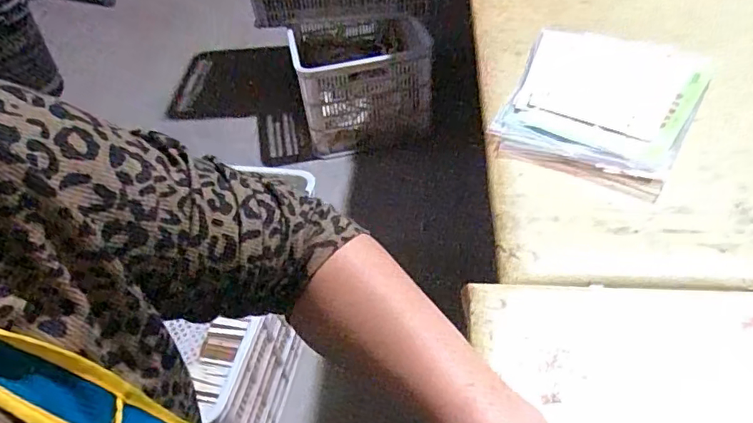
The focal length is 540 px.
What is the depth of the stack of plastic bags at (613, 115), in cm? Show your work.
Edges: (521, 77), (687, 134)
Real size: about 19.4 cm
Size in pixels = sqrt((687 - 521)^2 + (134 - 77)^2) = 176 px
Depth = focal length * real size / size in pixels = 540 * 19.4 / 176 = 59.5 cm
